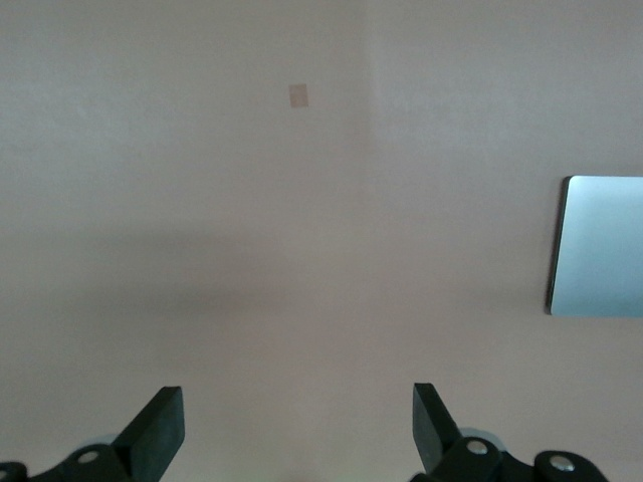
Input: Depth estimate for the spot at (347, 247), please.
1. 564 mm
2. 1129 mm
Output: 1. 564 mm
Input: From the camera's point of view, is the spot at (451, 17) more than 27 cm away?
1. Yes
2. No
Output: 1. Yes
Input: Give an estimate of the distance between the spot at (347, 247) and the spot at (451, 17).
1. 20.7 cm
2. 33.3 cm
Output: 2. 33.3 cm
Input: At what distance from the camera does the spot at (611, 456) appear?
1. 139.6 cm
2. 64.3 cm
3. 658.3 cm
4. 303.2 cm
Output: 2. 64.3 cm
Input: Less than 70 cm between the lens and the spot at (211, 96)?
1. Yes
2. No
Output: 1. Yes
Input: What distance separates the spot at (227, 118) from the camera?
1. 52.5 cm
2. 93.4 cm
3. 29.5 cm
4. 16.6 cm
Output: 1. 52.5 cm
